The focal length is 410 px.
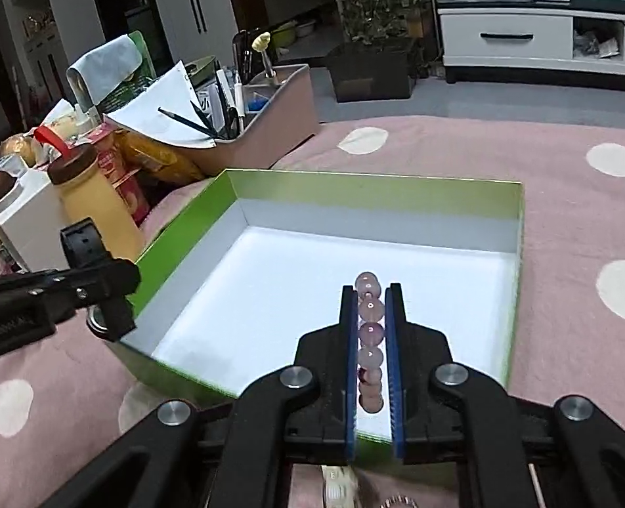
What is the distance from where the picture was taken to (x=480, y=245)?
31.7 cm

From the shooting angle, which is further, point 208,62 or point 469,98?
point 469,98

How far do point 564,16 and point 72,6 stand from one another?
12.174 ft

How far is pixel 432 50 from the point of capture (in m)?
1.743

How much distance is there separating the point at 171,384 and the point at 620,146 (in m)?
0.519

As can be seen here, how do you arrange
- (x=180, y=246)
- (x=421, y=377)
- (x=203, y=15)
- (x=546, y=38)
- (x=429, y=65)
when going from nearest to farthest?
(x=421, y=377) → (x=180, y=246) → (x=546, y=38) → (x=429, y=65) → (x=203, y=15)

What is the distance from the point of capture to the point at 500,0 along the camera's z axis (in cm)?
133.4

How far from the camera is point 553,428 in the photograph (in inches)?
2.43

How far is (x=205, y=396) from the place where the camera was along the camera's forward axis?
0.226 m

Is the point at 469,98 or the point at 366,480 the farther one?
the point at 469,98

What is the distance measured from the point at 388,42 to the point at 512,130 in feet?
4.822

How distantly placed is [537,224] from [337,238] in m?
0.188

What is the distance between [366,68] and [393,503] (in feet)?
5.779

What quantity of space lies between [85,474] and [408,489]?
0.651 ft

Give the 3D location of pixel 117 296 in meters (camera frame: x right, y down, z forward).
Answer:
(-0.108, 0.026, 0.204)

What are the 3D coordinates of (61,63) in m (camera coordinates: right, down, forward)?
(-2.375, -1.581, 2.861)

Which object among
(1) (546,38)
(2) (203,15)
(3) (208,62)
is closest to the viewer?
(3) (208,62)

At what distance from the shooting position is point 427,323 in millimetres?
286

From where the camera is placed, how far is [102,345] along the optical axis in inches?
13.87

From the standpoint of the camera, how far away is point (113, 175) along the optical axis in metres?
0.469

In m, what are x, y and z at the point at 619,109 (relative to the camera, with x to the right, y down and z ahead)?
(1.229, -0.549, 1.205)

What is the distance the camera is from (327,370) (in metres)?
0.092

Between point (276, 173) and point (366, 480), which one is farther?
point (276, 173)
